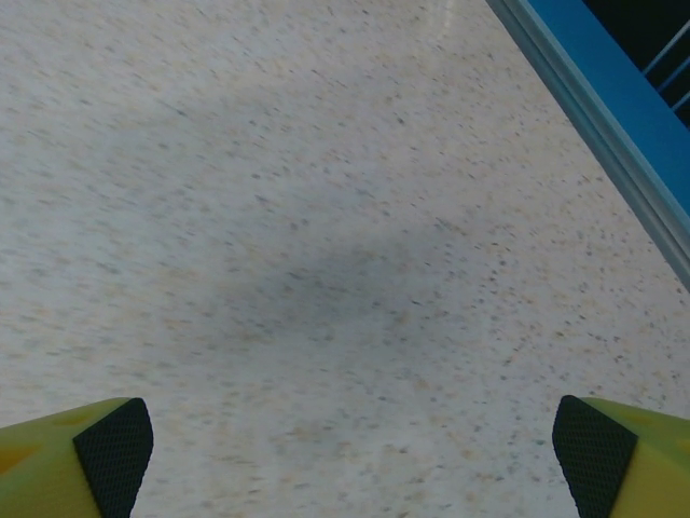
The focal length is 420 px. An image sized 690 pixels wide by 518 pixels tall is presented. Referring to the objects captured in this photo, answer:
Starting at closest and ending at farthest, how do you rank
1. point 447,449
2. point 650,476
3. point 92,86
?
point 650,476, point 447,449, point 92,86

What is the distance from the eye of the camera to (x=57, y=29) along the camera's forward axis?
27.5cm

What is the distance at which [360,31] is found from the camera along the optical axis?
299 mm

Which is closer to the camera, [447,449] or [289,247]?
[447,449]

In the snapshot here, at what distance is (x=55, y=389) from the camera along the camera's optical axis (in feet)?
0.614

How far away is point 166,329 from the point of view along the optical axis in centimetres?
20.2

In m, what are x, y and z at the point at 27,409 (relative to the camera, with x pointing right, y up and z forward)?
(-0.140, -0.064, 0.183)

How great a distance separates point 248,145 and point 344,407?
0.521ft

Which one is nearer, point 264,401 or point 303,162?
point 264,401

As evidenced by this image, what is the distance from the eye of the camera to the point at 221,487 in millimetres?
177

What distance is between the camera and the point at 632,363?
0.216m

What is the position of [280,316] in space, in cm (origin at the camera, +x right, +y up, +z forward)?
(-3.3, -2.6, 21.0)

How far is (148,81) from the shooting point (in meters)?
0.264

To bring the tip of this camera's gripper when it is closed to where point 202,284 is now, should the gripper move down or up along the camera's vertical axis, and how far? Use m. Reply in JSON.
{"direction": "up", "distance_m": 0.024}

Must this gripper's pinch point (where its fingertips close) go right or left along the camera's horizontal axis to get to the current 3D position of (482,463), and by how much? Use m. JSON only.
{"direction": "right", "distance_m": 0.060}

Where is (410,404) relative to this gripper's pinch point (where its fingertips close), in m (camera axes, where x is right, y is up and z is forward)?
(0.029, -0.031, 0.105)

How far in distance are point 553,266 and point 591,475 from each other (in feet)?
0.571

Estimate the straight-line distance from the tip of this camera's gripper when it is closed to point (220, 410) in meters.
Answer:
0.117

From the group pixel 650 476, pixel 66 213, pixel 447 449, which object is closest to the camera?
pixel 650 476

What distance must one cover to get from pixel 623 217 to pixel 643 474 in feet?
0.756

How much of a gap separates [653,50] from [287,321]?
328 millimetres

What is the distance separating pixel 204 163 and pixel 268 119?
50 millimetres

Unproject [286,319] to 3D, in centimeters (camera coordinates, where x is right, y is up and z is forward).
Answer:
(-3.0, -2.8, 21.0)

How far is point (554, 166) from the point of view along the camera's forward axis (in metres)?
0.265

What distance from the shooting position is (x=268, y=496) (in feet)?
0.581

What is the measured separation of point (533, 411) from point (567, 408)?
0.418 ft

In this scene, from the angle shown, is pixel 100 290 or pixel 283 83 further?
pixel 283 83
